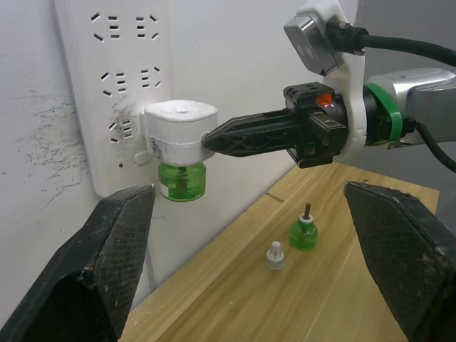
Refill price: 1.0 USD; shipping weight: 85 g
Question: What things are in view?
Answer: A power strip, a white plug-in device, green bottles, a small pale cap, a wooden table, and robot grippers are in view.

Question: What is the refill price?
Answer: The refill price is 1.0 USD.

Question: Farther one, the green liquid bottle at column 182, row 180 or the small grey cap at column 275, row 255?
Answer: the small grey cap

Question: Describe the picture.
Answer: A black robot gripper reaches toward a white plug-in device holding a bottle of green liquid on a wall-mounted power strip, above a wooden table.

Question: To pick up the green liquid bottle at column 182, row 180, how wide is it across (cm)? No need to be exact.
Answer: 4 cm

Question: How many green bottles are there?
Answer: Two

